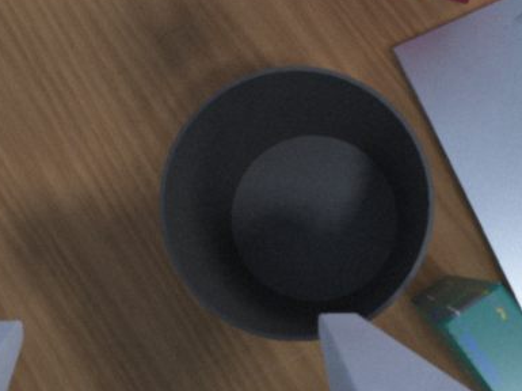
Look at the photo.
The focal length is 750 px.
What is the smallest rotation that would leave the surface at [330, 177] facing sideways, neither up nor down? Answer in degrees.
90
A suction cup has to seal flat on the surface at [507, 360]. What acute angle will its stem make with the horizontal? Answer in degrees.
90
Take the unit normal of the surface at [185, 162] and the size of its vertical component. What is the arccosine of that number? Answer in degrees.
88
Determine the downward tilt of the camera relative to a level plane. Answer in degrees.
81
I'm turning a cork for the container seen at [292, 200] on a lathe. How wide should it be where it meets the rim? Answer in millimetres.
76
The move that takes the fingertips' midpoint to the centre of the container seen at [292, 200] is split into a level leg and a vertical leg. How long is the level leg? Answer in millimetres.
39
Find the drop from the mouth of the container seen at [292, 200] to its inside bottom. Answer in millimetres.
84
